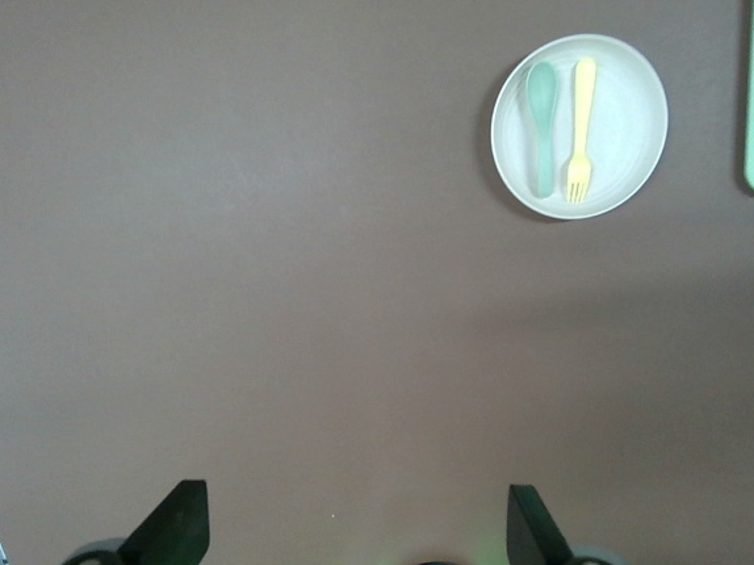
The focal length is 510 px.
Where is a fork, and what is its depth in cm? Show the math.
Pixel: (586, 68)
Opposite edges: (577, 203), (585, 59)
Apparent size = √((585 - 577)² + (203 - 59)²) = 144 px
Physical size ≈ 16.1 cm
Depth = focal length · physical size / apparent size = 510 · 16.1 / 144 = 57.0 cm
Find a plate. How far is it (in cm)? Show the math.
Pixel: (629, 114)
Opposite edges: (579, 34), (579, 218)
Apparent size = 218 - 34 = 184 px
Physical size ≈ 20.5 cm
Depth = focal length · physical size / apparent size = 510 · 20.5 / 184 = 56.8 cm
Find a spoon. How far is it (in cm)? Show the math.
Pixel: (541, 86)
Opposite edges: (541, 62), (541, 197)
Apparent size = 197 - 62 = 135 px
Physical size ≈ 15.0 cm
Depth = focal length · physical size / apparent size = 510 · 15.0 / 135 = 56.7 cm
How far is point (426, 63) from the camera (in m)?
0.590
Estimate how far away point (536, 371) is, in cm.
67.3
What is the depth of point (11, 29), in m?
0.599
